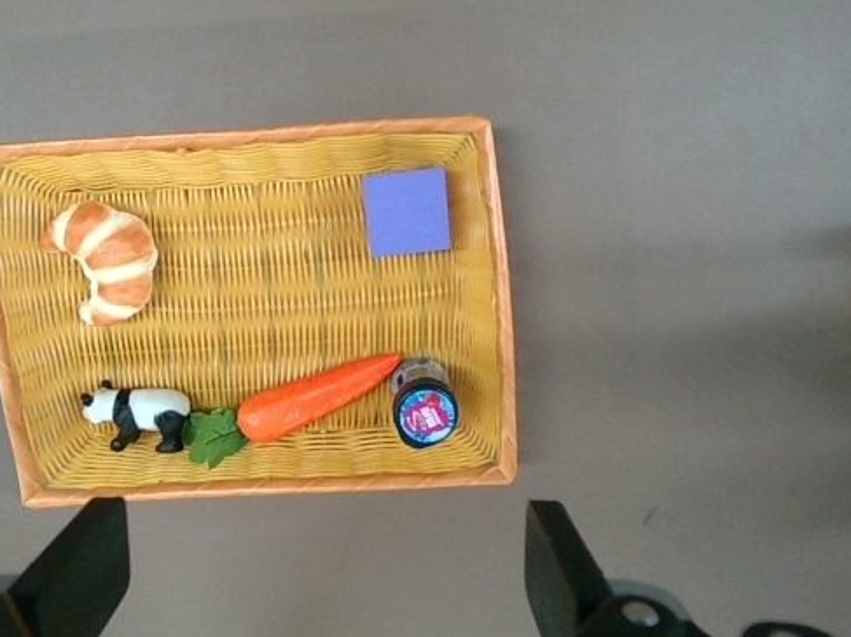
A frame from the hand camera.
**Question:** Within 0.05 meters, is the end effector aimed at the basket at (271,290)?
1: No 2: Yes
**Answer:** 1

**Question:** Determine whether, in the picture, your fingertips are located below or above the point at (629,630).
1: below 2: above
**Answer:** 2

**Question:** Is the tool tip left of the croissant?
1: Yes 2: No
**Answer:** 2

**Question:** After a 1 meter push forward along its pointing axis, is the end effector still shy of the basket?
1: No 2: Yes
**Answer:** 1

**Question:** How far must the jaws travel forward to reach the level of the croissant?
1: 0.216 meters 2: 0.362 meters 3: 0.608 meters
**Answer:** 2

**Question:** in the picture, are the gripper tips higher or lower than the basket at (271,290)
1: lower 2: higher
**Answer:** 1

